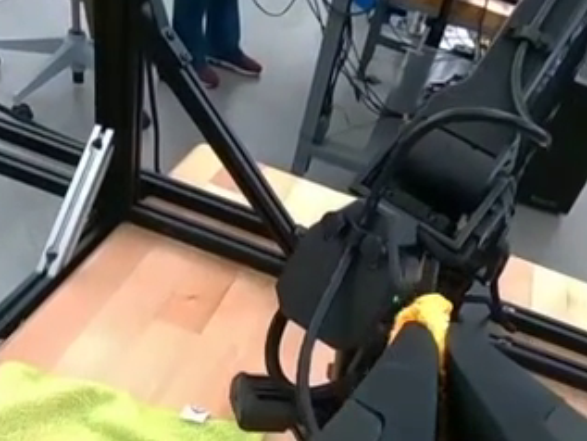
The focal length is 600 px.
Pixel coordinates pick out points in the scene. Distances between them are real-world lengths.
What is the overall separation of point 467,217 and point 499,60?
0.108m

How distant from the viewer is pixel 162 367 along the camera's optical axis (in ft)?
1.773

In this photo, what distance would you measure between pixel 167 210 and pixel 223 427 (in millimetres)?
271

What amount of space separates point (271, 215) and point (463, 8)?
123.0 cm

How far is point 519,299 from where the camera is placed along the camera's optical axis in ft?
2.303

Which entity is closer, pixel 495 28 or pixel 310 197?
pixel 310 197

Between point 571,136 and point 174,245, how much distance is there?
2.060 m

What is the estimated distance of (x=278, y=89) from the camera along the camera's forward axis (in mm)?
2871

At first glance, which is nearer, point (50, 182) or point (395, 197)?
point (395, 197)

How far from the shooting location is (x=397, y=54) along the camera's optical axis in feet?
10.694

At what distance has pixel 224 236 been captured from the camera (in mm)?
672

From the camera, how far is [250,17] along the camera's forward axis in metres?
3.474

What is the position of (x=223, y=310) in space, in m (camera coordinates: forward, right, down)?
(0.606, -0.068, 0.090)

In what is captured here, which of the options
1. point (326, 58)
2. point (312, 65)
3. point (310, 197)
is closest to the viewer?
point (310, 197)

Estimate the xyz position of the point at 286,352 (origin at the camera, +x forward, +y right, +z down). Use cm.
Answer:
(57.6, -0.6, 12.8)

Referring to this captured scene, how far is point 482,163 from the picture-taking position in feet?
1.153

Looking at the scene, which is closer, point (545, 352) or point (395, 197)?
point (395, 197)

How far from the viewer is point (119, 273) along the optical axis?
623 millimetres

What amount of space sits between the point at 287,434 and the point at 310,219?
0.303m

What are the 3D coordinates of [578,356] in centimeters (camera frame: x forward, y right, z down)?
(63.2, 32.2, 15.3)

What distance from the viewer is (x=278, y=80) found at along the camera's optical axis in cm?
293.9

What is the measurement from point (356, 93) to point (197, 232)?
2262 mm

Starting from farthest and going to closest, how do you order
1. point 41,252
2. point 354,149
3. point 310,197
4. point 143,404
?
point 354,149
point 310,197
point 41,252
point 143,404
